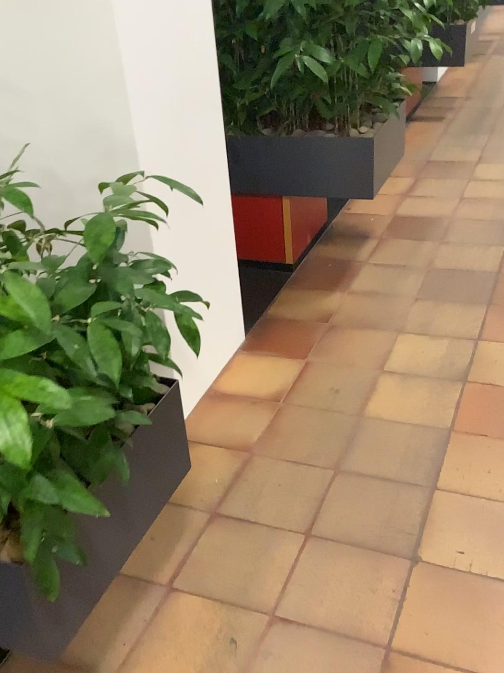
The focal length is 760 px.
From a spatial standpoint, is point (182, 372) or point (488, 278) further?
point (488, 278)

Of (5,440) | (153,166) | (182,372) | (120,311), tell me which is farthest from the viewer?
(182,372)

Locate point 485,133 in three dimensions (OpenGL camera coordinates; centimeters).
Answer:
(134, 116, -449)

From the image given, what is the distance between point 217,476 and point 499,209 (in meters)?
2.10

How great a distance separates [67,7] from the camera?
1721mm

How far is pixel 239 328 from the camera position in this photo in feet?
8.72

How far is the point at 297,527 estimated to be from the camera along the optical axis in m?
1.85

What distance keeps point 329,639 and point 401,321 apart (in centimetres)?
135

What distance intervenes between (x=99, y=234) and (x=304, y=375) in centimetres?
139

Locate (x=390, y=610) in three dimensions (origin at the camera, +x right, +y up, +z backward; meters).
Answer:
(0.30, -0.58, -1.61)

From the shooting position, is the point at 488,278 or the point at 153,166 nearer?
the point at 153,166

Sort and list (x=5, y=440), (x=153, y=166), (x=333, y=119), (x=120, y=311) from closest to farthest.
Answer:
(x=5, y=440) < (x=120, y=311) < (x=153, y=166) < (x=333, y=119)

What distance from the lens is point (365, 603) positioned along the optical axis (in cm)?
163

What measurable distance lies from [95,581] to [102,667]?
1.09 feet

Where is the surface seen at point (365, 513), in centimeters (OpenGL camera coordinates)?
(28, -43, -187)

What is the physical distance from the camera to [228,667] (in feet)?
4.96

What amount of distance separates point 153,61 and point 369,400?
43.9 inches

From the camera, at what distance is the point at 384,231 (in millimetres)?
3325

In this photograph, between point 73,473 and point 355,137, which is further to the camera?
point 355,137

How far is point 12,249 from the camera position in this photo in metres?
1.06

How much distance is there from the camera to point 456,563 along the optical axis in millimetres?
1706

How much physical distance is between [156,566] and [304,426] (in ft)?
2.08

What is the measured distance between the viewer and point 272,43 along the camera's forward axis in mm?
2719
